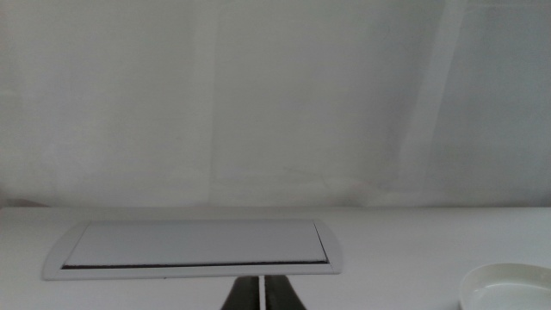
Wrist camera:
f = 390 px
Has pixel (535,71) got more than 900 millimetres of space between it and the camera?
Answer: no
Has pixel (498,26) got more than 1000 millimetres of space between it and the camera?
Answer: no
Has pixel (281,182) got more than 250 millimetres of space between it and the camera?
Answer: yes
Has pixel (145,170) got more than 400 millimetres of space between it and the camera?
Answer: yes
Has pixel (136,126) got more than 800 millimetres of space between it and the camera?
Answer: no
